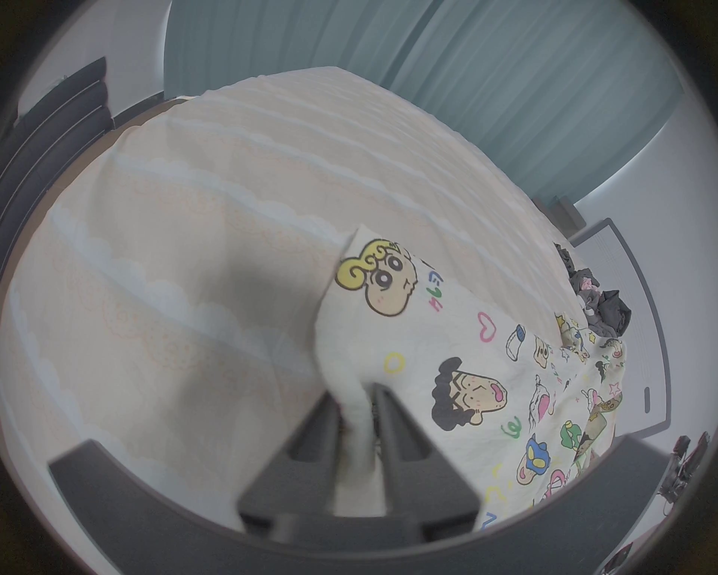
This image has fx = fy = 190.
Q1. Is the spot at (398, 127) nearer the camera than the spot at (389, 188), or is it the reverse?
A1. the spot at (389, 188)

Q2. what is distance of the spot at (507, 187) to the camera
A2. about 55.3 centimetres

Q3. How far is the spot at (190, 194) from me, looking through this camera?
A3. about 8.9 centimetres

